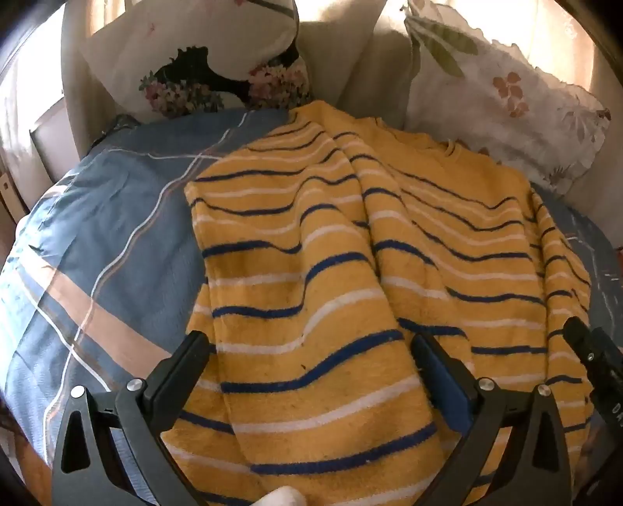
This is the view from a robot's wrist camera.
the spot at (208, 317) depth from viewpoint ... 12.2 cm
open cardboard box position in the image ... not found
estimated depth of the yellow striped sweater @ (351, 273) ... 10.1 cm
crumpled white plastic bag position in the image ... crumpled white plastic bag not visible
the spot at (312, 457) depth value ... 6.8 cm
